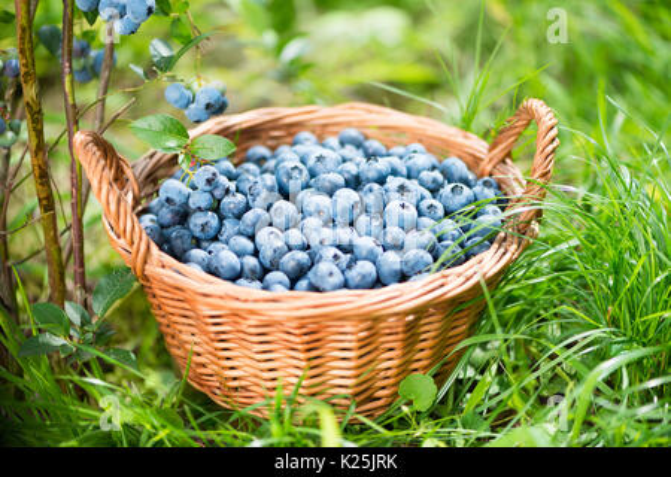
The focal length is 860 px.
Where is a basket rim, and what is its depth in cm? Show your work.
Position in the image: (351, 294)
Opposite edges: (109, 228), (536, 222)
Apparent span = √((536 − 109)² + (228 − 222)²) = 427 px
Real span ≈ 20.0 cm
Depth = focal length × real span ÷ apparent span = 860 × 20.0 ÷ 427 = 40.3 cm
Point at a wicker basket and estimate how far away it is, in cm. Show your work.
Position in the image: (339, 319)
Opposite edges: (146, 292), (536, 234)
Apparent span = √((536 − 146)² + (292 − 234)²) = 394 px
Real span ≈ 19.0 cm
Depth = focal length × real span ÷ apparent span = 860 × 19.0 ÷ 394 = 41.5 cm
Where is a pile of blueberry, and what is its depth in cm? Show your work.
Position in the image: (325, 215)
Opposite edges: (140, 221), (504, 203)
Apparent span = √((504 − 140)² + (221 − 203)²) = 364 px
Real span ≈ 19.1 cm
Depth = focal length × real span ÷ apparent span = 860 × 19.1 ÷ 364 = 45.1 cm
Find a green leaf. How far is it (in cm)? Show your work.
Position in the image: (161, 133)
Opposite edges: (131, 124), (188, 140)
Apparent span = √((188 − 131)² + (140 − 124)²) = 59 px
Real span ≈ 3.0 cm
Depth = focal length × real span ÷ apparent span = 860 × 3.0 ÷ 59 = 43.7 cm
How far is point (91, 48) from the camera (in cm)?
49.4
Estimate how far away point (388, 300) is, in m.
0.390
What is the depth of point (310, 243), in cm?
43.7
